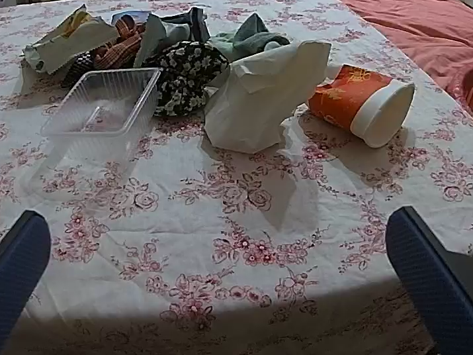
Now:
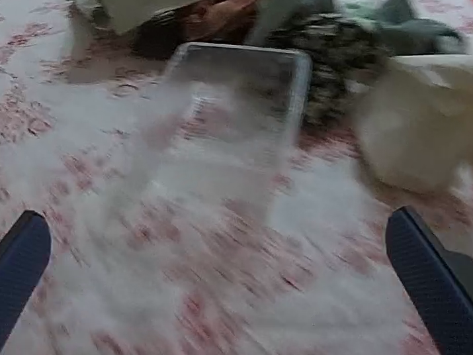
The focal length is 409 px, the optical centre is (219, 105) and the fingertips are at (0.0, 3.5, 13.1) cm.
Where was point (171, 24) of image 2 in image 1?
[87, 64]
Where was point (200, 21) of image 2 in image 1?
[102, 58]
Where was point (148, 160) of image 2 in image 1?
[62, 146]
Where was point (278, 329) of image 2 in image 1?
[128, 232]
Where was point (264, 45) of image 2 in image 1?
[135, 67]
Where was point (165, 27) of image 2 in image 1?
[83, 67]
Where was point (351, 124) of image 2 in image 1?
[204, 114]
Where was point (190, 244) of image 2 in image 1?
[81, 188]
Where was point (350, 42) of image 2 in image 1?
[198, 58]
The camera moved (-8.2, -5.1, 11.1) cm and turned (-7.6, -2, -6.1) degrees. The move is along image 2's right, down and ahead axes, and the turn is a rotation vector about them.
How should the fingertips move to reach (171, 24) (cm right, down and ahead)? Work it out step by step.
Same point in image 1: (87, 64)
Lens distortion: too large to triangulate
Depth ≈ 29.6 cm
Right of the camera ≈ -3.6 cm
Down from the camera ≈ -6.0 cm
Offset = (right, down, depth) - fingertips = (-3.6, -6.0, 29.6) - (0.0, 3.5, 13.1) = (-3.6, -9.5, 16.5) cm
Would the fingertips close on that exact spot? no
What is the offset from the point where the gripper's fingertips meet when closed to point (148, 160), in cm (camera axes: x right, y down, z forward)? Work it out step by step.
Same point in image 1: (62, 146)
Lens distortion: small
Corrected for the turn = (62, 146) rotated by (7.6, 2, 6.1) degrees = (78, 76)
Parallax in y = 76 - 160 = -84 px
Pixels from centre = 76 - 105 = -29 px
Depth = (focal length × move down - pixels from centre × move ahead) / parallax = (409 × (-5.1) - (-29) × 11.1) / (-84) = (-2085.9 - (-321.9)) / (-84) = -1764 / (-84) = 21.0 cm
Right of the camera = (x - centre x) × depth / focal length = (148 - 219) × 21.0 / 409 = -3.6 cm
Down from the camera = (y - centre y) × depth / focal length = (160 - 105) × 21.0 / 409 = 2.8 cm
Offset = (right, down, depth) - fingertips = (-3.6, 2.8, 21.0) - (0.0, 3.5, 13.1) = (-3.6, -0.7, 7.9) cm
Would the fingertips close on that exact spot? no
